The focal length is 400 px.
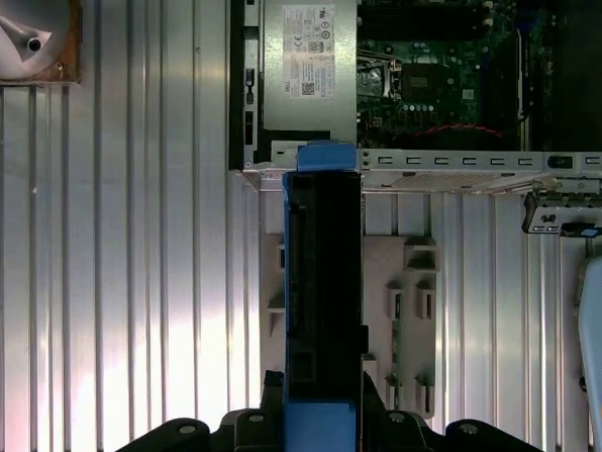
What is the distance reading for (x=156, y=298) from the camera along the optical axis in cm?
47.6

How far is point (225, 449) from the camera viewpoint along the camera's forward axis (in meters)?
0.101

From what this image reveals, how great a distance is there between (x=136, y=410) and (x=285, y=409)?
0.440 metres

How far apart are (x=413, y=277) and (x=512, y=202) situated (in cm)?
15.2

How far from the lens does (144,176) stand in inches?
18.79

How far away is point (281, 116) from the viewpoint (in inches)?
12.68

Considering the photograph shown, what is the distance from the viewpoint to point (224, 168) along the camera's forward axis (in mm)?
479

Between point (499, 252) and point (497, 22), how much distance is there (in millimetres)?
270

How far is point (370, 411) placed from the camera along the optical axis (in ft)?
0.389

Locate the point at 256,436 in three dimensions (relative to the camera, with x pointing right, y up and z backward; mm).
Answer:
(-11, -52, -97)

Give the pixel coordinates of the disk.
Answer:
[322,286]

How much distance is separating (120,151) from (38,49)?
0.139m

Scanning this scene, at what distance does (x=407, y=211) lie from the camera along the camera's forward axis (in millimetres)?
481

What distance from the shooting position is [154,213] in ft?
1.565

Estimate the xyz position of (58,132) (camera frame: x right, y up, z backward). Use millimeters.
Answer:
(-293, 112, -476)
